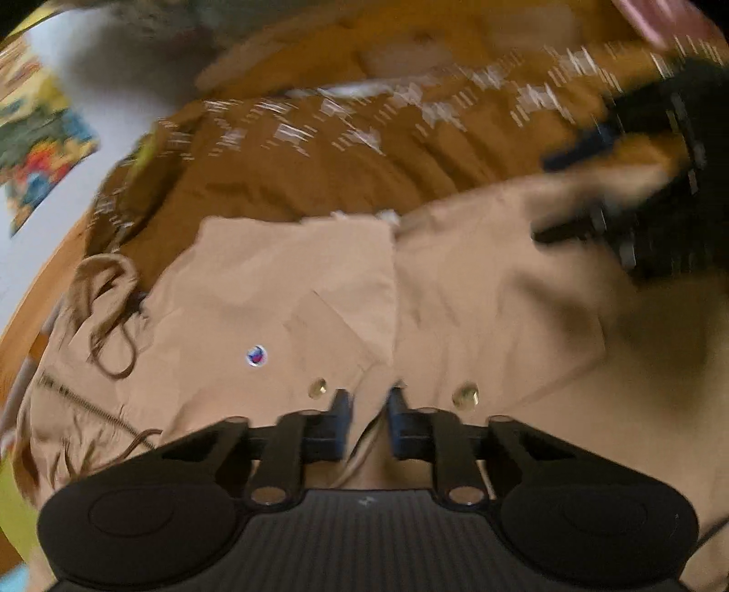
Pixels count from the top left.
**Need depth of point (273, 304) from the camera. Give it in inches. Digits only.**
11.5

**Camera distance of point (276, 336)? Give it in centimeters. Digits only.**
27.3

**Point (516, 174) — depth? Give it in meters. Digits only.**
0.242

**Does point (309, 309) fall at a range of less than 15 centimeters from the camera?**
no

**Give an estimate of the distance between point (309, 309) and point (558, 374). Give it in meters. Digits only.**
0.186

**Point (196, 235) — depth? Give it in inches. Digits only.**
14.4

